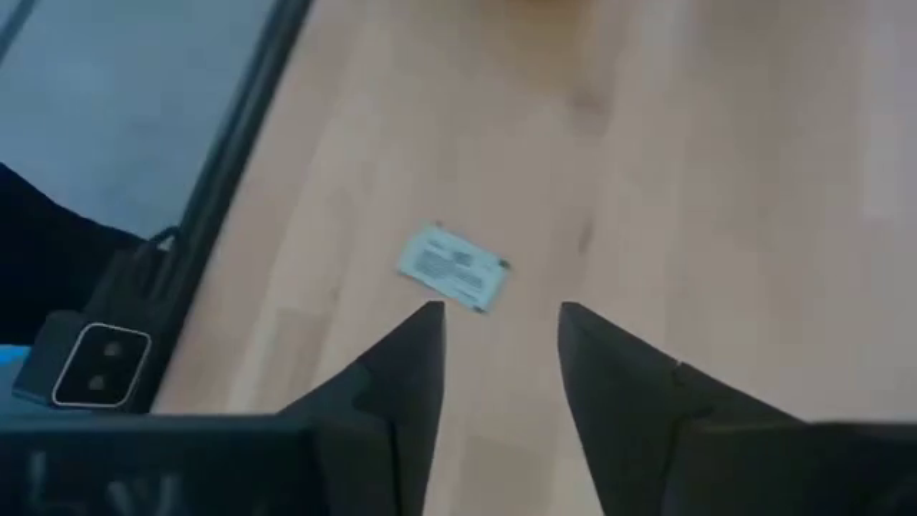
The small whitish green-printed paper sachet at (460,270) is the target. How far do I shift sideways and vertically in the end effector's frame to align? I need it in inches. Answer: 0.4 in to the left, 1.9 in down.
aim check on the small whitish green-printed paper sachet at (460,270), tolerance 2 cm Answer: no
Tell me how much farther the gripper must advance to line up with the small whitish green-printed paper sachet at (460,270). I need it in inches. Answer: Approx. 6.2 in.
